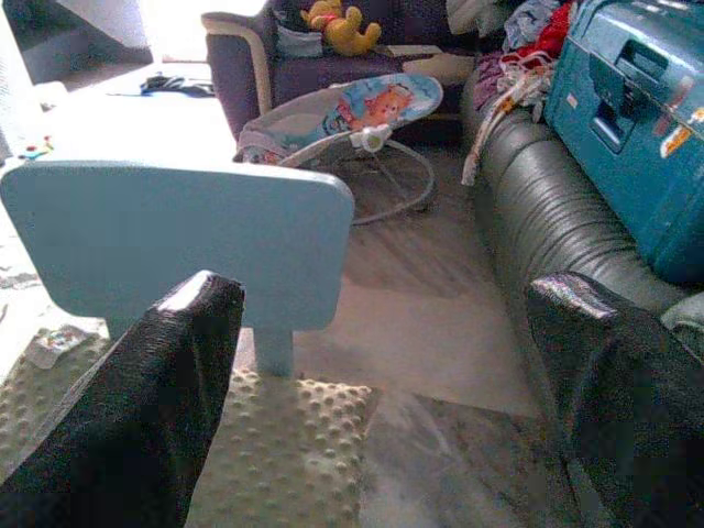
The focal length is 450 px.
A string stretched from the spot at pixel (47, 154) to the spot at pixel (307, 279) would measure 169.0cm.
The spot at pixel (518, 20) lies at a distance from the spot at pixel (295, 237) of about 110.6cm.
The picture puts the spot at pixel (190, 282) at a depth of 8.8cm.
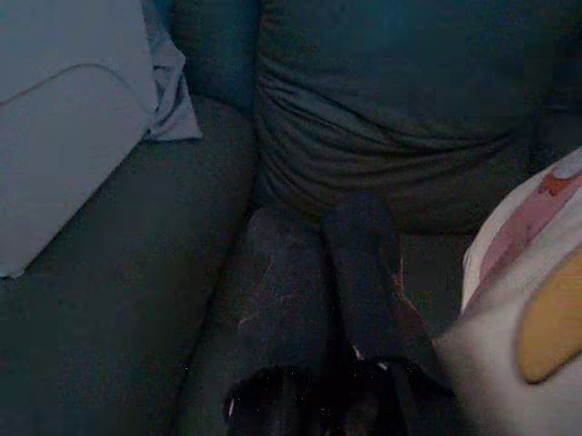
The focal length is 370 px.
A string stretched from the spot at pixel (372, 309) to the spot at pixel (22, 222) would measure 34.5cm.
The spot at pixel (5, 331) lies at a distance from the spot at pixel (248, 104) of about 47.3cm.
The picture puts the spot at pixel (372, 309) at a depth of 6.0cm.
